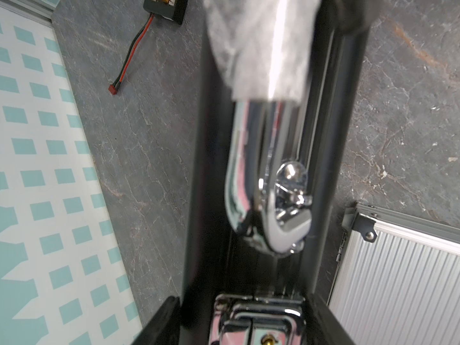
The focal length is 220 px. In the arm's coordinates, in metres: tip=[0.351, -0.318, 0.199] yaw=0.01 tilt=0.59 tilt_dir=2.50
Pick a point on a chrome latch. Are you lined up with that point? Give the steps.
Chrome latch: at (258, 325)
Spot straight below the gripper: (244, 308)
Error right in the picture ≈ 0.012 m
Error up in the picture ≈ 0.003 m
Picture right, in the arm's axes = (cos(yaw), sin(yaw)) = (cos(0.01), sin(0.01)) = (1.000, 0.010)
Picture up, in the arm's axes = (-sin(yaw), cos(yaw)) = (-0.010, 1.000)
Move = error right * picture right + error up * picture up = 0.012 * (1.000, 0.010) + 0.003 * (-0.010, 1.000) = (0.012, 0.003) m
Goal = tip + move = (0.351, -0.318) + (0.012, 0.003) = (0.363, -0.315) m
Length of the move = sqrt(0.012^2 + 0.003^2) = 0.012 m
Lined up (within 0.02 m)? 0.012 < 0.02, so yes
